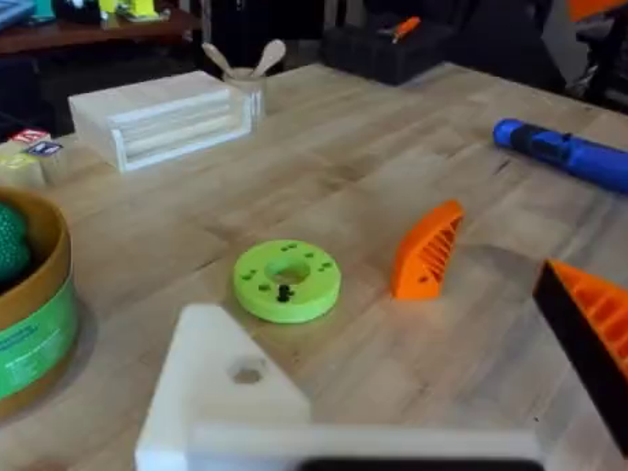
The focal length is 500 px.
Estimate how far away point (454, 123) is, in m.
0.739
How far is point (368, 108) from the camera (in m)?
0.764
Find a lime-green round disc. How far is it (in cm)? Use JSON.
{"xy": [288, 273], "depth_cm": 43.0}
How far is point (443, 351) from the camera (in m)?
0.380
